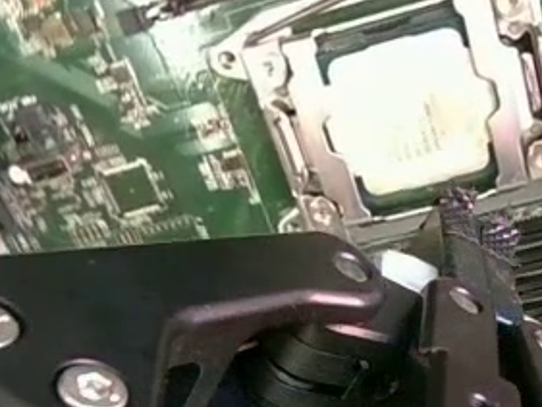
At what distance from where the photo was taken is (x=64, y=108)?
0.816ft

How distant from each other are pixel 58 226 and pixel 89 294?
0.612 feet

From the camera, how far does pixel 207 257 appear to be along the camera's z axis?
10.2 cm

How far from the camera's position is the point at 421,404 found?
87 millimetres

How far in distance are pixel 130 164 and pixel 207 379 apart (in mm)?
161

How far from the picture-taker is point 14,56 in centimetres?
24.6

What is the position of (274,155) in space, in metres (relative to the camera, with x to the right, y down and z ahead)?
(0.002, -0.014, 0.242)

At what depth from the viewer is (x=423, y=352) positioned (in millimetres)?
99

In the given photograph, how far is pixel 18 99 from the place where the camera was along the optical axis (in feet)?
0.822

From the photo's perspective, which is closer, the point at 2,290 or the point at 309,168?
the point at 2,290

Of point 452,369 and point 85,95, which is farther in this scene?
point 85,95

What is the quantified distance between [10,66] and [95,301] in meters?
0.178

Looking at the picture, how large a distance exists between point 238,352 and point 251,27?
13.6 centimetres

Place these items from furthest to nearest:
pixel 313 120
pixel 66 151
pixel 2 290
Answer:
pixel 66 151
pixel 313 120
pixel 2 290

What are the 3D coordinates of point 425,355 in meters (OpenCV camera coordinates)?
(0.020, 0.020, 0.098)

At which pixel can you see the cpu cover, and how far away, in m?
[529,81], 0.213 m

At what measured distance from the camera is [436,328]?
104 millimetres

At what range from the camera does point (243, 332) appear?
9.8 centimetres
